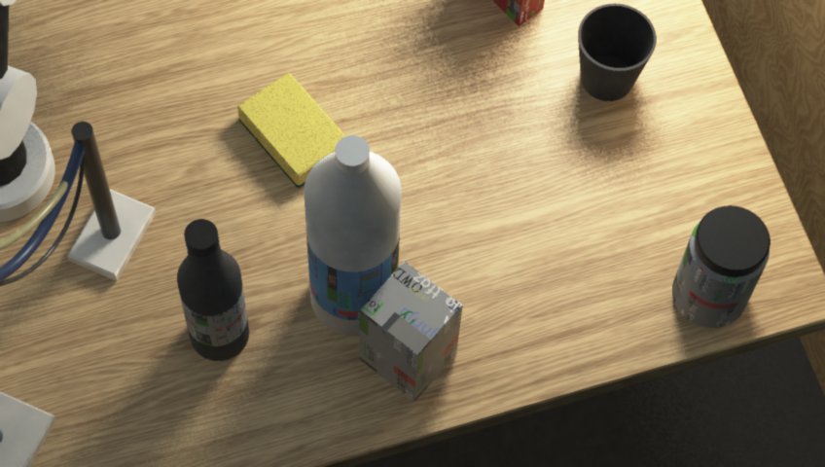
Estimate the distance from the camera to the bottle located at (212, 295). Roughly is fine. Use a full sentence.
The bottle located at (212, 295) appears at a camera distance of 166 cm.
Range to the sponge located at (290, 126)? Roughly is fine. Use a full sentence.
The distance from the camera to the sponge located at (290, 126) comes out to 187 cm.
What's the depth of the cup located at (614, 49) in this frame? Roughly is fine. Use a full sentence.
The depth of the cup located at (614, 49) is 194 cm.
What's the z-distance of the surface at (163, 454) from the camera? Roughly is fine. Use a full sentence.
From the viewpoint of this photo, the surface at (163, 454) is 175 cm away.
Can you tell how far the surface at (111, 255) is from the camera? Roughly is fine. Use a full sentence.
The surface at (111, 255) lies at roughly 182 cm from the camera.
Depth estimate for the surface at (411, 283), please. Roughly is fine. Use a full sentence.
The estimated depth of the surface at (411, 283) from the camera is 170 cm.
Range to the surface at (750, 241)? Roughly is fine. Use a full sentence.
From where the picture was taken, the surface at (750, 241) is about 171 cm away.
